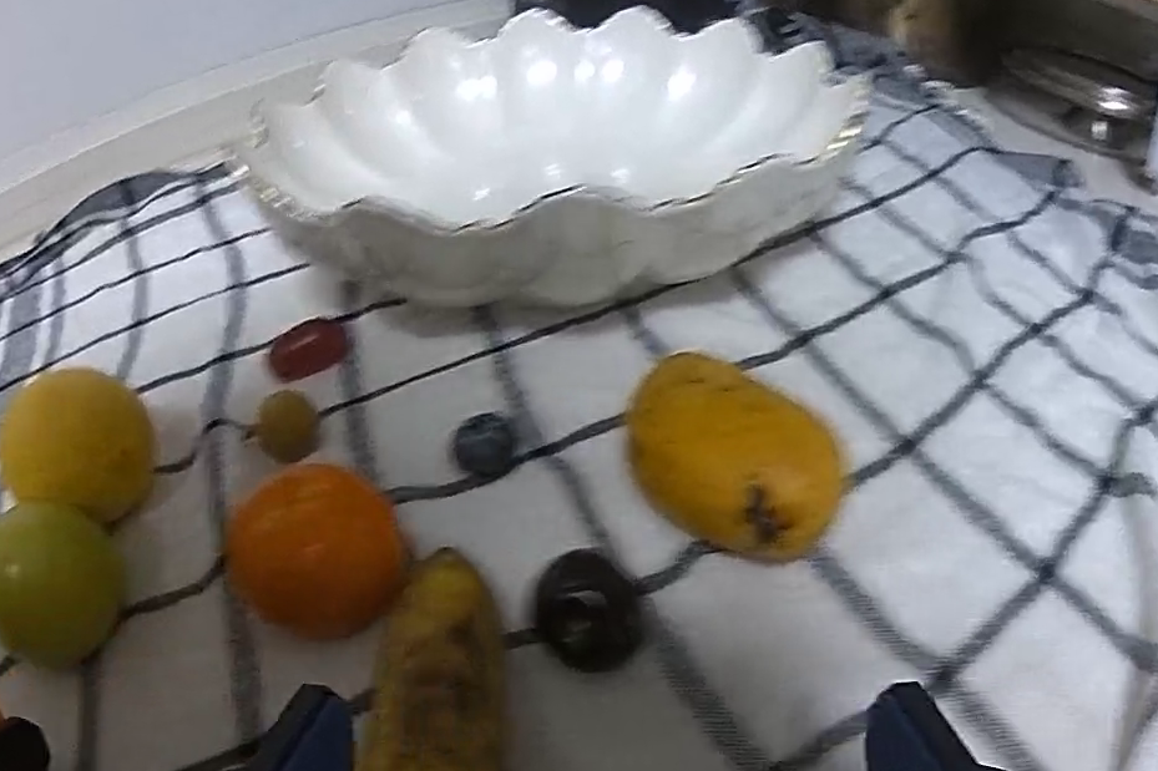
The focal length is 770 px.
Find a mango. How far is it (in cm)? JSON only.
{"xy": [736, 455], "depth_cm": 18.5}
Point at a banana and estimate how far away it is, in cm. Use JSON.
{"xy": [436, 723], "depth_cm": 14.8}
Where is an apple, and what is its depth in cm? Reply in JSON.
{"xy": [50, 579], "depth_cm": 16.7}
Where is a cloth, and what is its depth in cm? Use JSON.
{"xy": [972, 424], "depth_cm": 23.8}
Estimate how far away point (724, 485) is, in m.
0.183
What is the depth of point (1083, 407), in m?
0.242
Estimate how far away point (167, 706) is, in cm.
17.6
